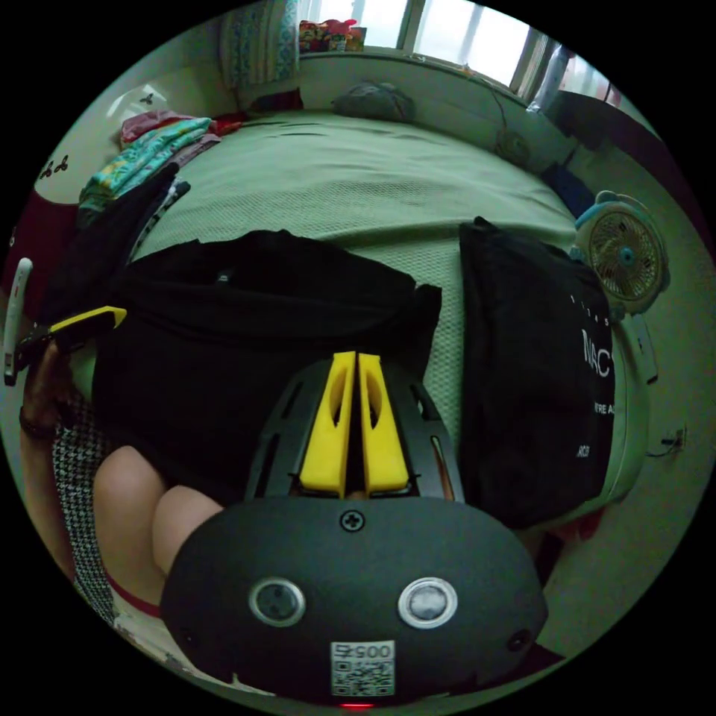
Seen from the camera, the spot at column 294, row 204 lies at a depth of 28.9 centimeters.
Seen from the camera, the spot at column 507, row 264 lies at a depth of 20.2 centimeters.
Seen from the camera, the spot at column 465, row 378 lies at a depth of 19.8 centimeters.
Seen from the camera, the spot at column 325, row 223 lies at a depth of 27.8 centimeters.
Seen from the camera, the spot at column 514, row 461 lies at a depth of 14.2 centimeters.
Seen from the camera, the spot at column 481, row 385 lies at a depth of 17.8 centimeters.
